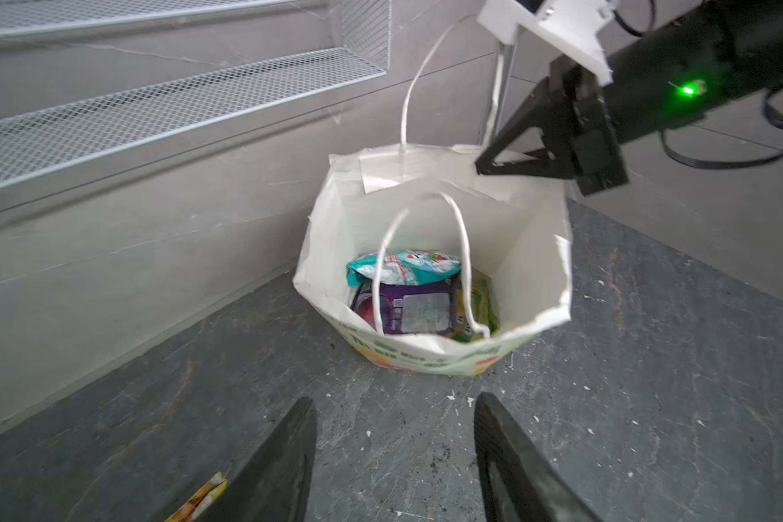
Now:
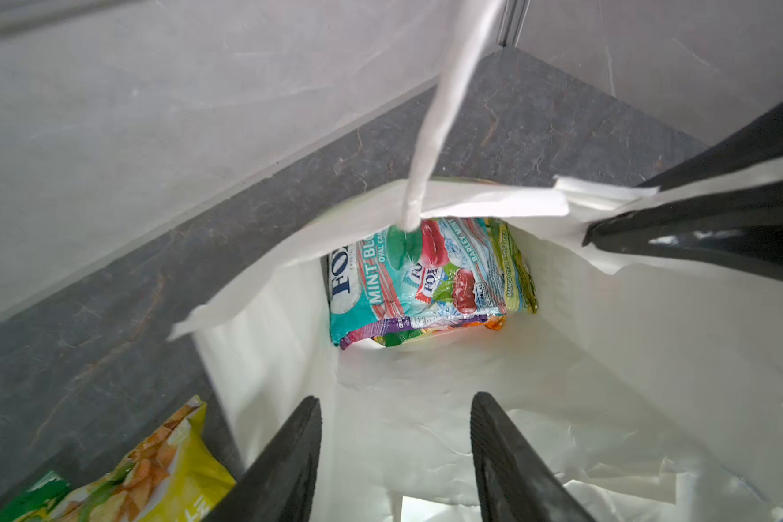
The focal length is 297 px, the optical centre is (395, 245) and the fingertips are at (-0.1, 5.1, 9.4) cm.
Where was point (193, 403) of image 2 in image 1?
[216, 480]
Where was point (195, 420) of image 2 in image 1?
[217, 495]
